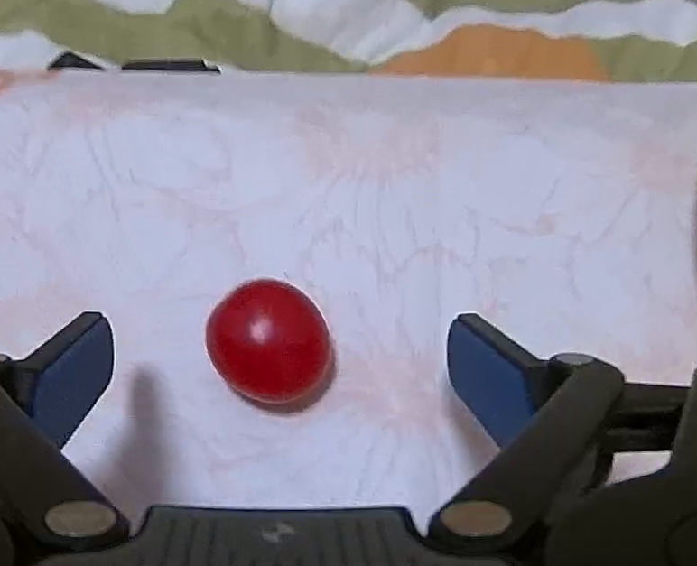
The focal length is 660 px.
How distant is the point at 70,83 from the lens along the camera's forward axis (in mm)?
239

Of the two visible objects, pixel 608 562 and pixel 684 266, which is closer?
pixel 608 562

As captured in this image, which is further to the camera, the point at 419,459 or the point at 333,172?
the point at 333,172

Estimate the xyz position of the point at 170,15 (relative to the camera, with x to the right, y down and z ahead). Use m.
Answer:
(-0.125, -0.187, 0.439)

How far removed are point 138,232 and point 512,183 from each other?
12.3 cm

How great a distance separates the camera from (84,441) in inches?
6.92

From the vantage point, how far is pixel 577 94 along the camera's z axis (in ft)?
0.844

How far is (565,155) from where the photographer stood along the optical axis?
0.227 m

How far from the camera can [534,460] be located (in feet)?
0.245

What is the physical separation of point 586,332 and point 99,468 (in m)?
0.146

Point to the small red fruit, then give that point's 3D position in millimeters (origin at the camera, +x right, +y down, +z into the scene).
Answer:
[267,341], at (-20, 15, 170)

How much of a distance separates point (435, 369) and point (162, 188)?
0.339ft

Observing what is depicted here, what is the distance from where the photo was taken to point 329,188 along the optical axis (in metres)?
0.216

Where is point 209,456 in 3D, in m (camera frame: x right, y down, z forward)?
(-0.036, 0.048, 0.177)

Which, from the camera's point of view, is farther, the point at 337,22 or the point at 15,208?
the point at 337,22

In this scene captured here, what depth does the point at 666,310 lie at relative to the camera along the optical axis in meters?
0.203

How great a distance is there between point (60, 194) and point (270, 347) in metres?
0.096

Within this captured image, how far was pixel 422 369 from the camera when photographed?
0.192m
